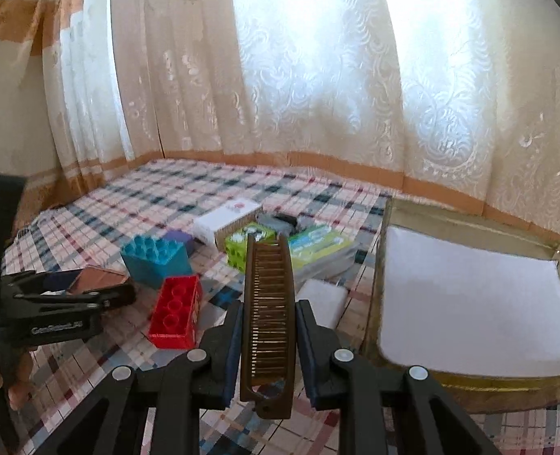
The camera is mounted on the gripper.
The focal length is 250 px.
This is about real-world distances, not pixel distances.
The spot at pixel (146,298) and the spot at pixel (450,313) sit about 10.9 in from each other.
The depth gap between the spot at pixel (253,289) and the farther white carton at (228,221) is 6.0 in.
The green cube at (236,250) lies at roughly 9.1 in from the camera.
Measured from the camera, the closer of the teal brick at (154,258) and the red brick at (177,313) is the red brick.
